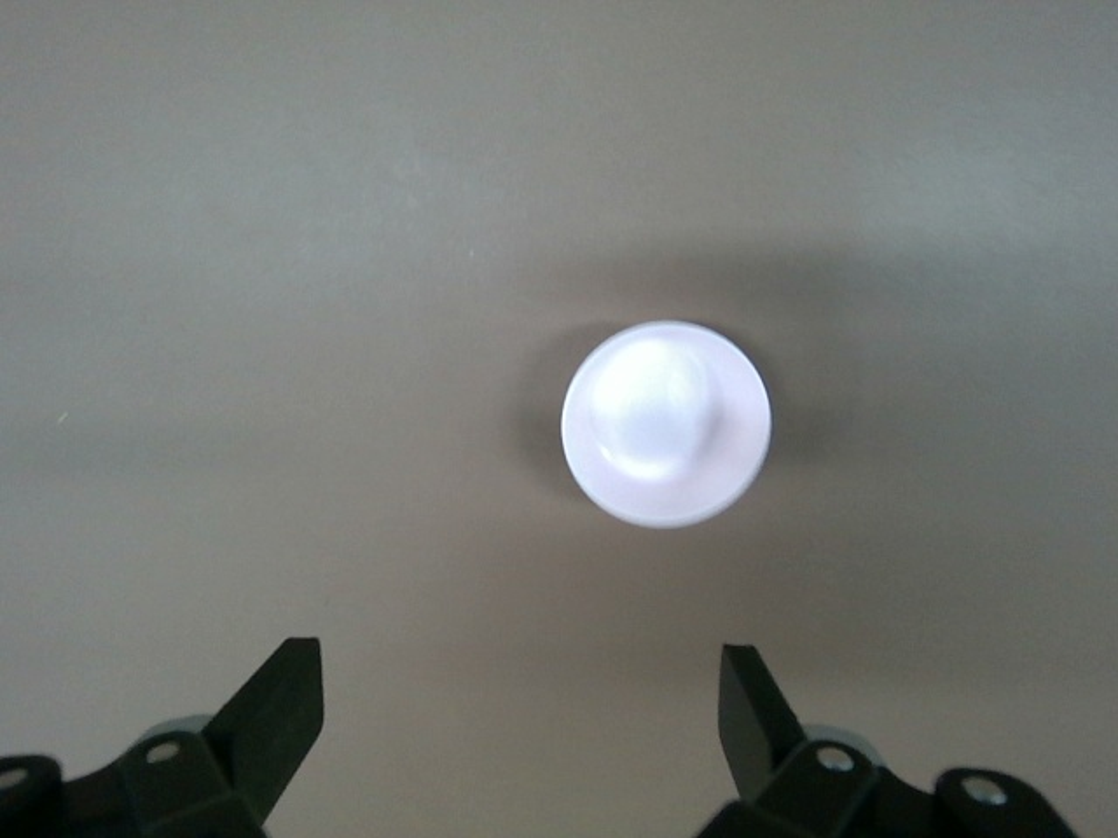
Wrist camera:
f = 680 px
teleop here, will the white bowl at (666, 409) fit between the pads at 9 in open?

yes

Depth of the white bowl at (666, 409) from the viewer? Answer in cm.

Roughly 41.9 cm from the viewpoint.

